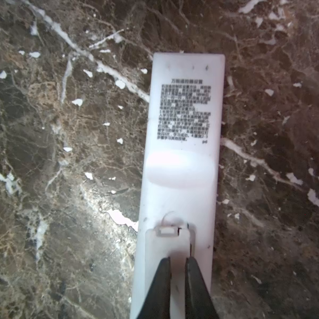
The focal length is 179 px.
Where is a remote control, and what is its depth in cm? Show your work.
Location: (180, 132)
Edge pixels: (141, 183), (216, 190)
Apparent size = √((216 - 141)² + (190 - 183)²) = 75 px
Real size ≈ 4.6 cm
Depth = focal length × real size / apparent size = 179 × 4.6 / 75 = 11.0 cm
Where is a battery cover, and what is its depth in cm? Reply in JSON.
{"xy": [160, 246], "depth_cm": 9.9}
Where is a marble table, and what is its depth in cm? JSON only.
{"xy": [34, 138], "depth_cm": 14.0}
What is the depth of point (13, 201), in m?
0.138
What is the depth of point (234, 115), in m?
0.130
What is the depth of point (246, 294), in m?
0.121
